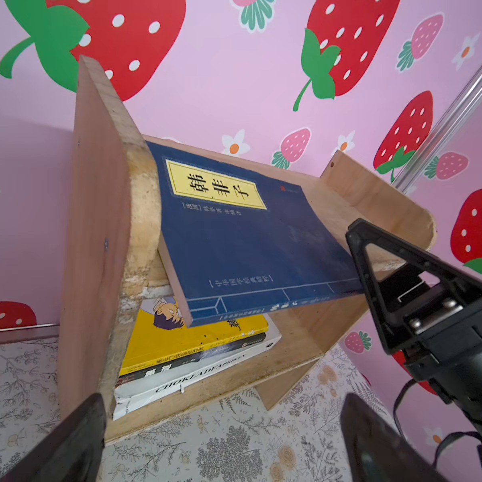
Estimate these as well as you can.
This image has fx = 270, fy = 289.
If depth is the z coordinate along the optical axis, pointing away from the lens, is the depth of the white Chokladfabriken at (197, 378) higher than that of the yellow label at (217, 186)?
yes
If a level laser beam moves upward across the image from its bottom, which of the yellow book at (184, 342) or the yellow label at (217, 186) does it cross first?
the yellow book
